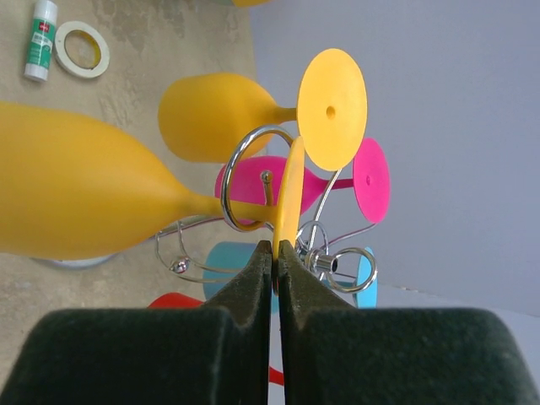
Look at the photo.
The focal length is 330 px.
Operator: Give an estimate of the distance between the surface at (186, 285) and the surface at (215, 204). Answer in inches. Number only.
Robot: 18
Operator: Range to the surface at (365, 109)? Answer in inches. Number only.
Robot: 9
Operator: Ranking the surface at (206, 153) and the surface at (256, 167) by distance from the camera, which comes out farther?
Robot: surface at (256, 167)
